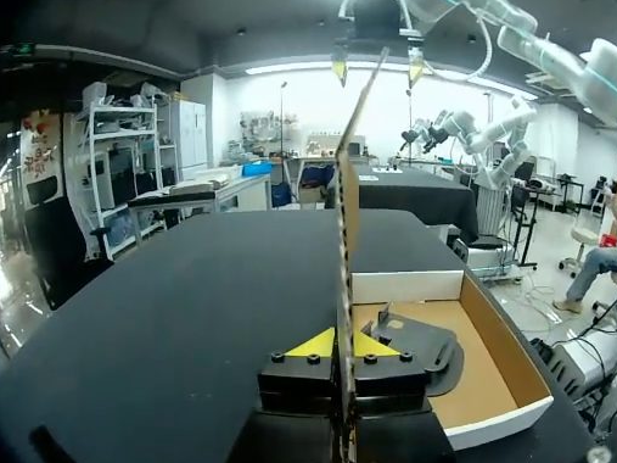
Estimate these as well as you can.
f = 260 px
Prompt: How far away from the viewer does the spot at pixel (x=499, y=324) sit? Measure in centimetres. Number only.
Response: 17

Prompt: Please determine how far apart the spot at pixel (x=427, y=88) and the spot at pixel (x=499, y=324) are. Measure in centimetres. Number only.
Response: 494

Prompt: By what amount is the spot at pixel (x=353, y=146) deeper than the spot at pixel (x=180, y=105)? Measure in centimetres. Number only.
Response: 113

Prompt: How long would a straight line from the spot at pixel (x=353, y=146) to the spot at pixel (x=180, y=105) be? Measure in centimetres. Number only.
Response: 300

